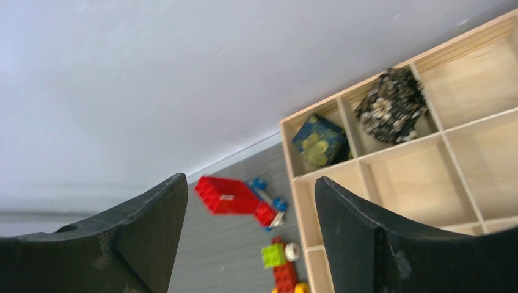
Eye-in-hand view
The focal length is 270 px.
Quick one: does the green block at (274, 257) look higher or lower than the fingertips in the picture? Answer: lower
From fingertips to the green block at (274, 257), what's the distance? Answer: 33.0 centimetres
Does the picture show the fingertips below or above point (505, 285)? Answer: above
